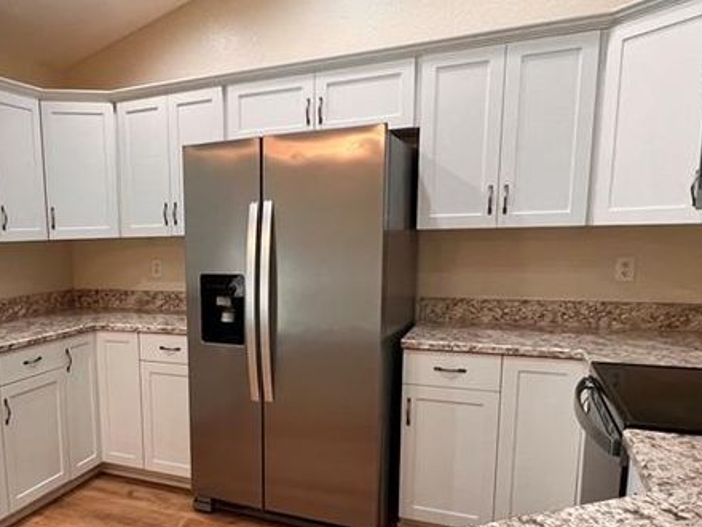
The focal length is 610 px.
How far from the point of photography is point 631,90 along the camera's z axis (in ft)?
9.39

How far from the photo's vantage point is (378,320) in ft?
8.78

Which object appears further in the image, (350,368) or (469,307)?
(469,307)

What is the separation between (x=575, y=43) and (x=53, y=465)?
3094 millimetres

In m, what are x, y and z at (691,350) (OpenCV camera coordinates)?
(1.22, 0.36, 2.73)

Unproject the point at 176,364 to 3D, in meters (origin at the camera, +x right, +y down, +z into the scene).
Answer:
(-0.96, 0.56, 3.15)

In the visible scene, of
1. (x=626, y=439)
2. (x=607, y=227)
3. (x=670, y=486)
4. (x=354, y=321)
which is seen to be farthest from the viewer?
(x=607, y=227)

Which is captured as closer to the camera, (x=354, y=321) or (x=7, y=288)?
(x=354, y=321)

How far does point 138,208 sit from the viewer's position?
3.44 meters

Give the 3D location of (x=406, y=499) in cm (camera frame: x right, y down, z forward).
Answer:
(22, 110, 287)

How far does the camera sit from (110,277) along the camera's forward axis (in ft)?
12.7

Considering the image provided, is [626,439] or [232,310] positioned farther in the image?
[232,310]

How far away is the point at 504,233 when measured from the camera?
3317 millimetres

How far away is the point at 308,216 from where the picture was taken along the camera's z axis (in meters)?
2.71

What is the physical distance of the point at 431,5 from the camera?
333 cm

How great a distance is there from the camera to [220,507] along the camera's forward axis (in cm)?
301

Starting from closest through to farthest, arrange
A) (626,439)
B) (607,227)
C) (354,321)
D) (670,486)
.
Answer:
(670,486), (626,439), (354,321), (607,227)

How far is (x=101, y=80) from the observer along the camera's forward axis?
12.5 feet

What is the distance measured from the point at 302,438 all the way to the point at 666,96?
76.8 inches

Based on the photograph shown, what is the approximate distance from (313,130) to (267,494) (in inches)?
67.3

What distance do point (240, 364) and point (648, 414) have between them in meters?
1.65

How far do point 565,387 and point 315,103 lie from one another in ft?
5.61

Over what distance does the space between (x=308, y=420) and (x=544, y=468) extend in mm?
964
